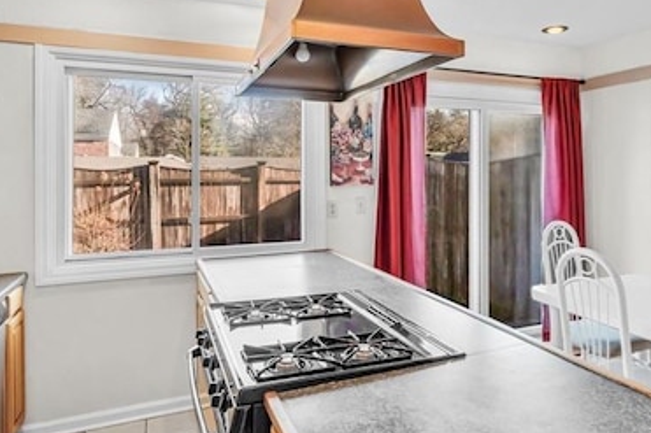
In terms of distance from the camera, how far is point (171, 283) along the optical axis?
2.98 m

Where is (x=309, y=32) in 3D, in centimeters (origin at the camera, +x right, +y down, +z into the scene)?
(-4, -48, 126)

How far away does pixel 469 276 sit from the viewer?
3915mm

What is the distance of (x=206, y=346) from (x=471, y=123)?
2.84m

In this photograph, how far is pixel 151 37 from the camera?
282 cm

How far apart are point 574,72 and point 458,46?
310cm

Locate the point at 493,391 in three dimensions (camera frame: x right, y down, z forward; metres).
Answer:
(0.39, 0.40, 1.15)

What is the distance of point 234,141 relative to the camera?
3168mm

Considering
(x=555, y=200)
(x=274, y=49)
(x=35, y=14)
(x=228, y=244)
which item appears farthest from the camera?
(x=555, y=200)

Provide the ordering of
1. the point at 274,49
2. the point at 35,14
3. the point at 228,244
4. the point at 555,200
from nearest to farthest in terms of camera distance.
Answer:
the point at 274,49
the point at 35,14
the point at 228,244
the point at 555,200

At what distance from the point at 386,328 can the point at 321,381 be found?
1.43ft

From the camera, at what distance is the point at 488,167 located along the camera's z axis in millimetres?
3867

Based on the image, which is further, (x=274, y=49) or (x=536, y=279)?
(x=536, y=279)

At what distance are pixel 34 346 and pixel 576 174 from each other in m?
3.87

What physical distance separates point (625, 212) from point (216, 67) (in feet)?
10.4

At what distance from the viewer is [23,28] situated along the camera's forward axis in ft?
8.51

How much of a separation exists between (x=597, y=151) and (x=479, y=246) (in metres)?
1.24

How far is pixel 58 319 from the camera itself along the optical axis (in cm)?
279

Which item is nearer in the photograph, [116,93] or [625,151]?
[116,93]

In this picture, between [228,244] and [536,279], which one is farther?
[536,279]

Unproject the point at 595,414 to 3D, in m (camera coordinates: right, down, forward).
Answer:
(0.56, 0.41, 1.03)

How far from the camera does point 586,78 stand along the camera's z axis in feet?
12.8

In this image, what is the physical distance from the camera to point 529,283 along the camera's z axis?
161 inches
